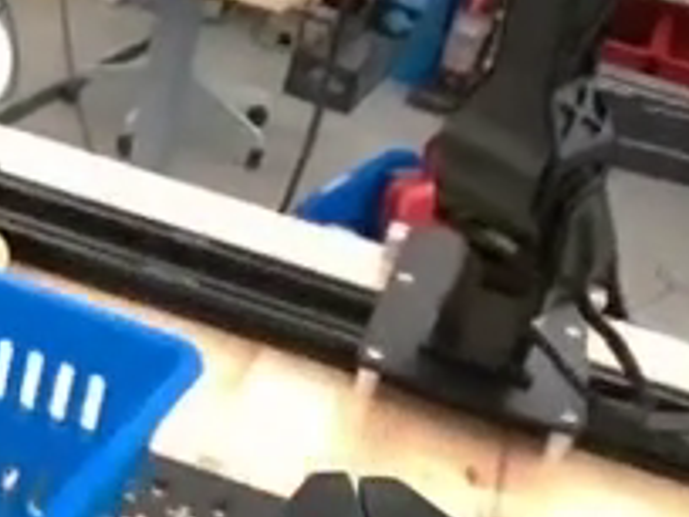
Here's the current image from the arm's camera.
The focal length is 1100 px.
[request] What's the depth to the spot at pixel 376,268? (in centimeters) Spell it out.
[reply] seventy-three centimetres
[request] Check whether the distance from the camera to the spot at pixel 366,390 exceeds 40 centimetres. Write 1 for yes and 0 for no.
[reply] 1
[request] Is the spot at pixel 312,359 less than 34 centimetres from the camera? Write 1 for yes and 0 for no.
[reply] 0
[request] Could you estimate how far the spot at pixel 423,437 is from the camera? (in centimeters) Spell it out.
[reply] fifty-seven centimetres
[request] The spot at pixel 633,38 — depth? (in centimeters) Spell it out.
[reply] four hundred eight centimetres
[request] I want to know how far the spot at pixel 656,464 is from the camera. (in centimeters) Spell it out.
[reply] sixty centimetres
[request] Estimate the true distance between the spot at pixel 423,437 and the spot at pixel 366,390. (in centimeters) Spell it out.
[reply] five centimetres
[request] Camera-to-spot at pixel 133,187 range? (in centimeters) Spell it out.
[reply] seventy-five centimetres
